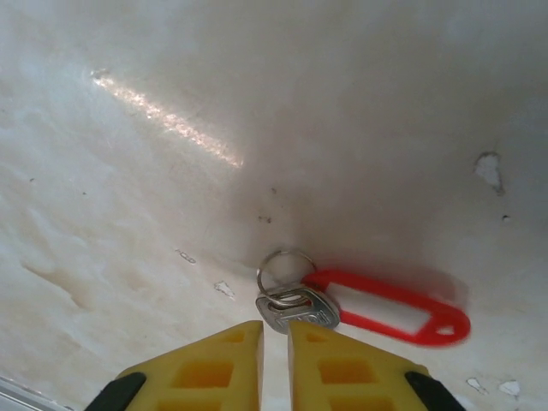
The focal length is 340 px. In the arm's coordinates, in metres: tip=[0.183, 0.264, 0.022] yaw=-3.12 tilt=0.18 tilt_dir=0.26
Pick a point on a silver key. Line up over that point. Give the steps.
Silver key: at (296, 310)
Spot straight below the gripper: (283, 302)
Error right in the image ≈ 0.005 m
Error up in the image ≈ -0.003 m
Image right, in the arm's axes = (cos(yaw), sin(yaw)) = (cos(-3.12), sin(-3.12)) = (-1.000, -0.022)
Image up, in the arm's axes = (-sin(yaw), cos(yaw)) = (0.022, -1.000)
Move = error right * image right + error up * image up = 0.005 * (-1.000, -0.022) + (-0.003) * (0.022, -1.000) = (-0.005, 0.003) m
Target = tip + move = (0.183, 0.264) + (-0.005, 0.003) = (0.178, 0.267) m
Length of the move = sqrt((-0.005)^2 + 0.003^2) = 0.006 m
Lined up before moving (within 0.02 m)? 0.006 < 0.02, so yes
